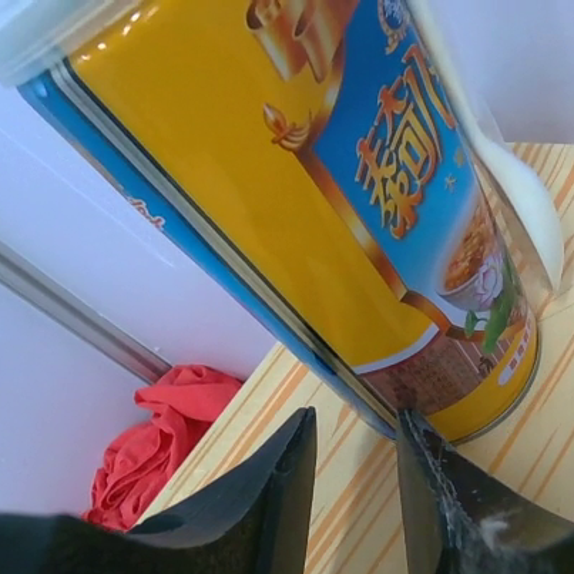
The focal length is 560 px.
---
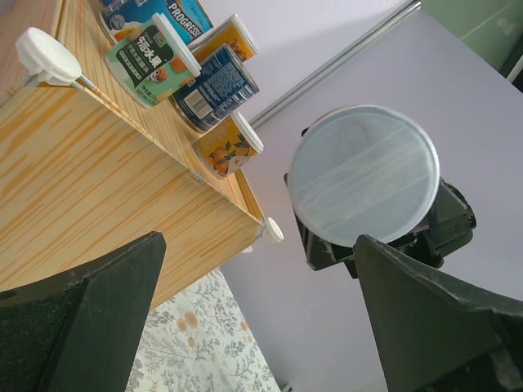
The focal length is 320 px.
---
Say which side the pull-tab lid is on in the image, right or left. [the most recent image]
right
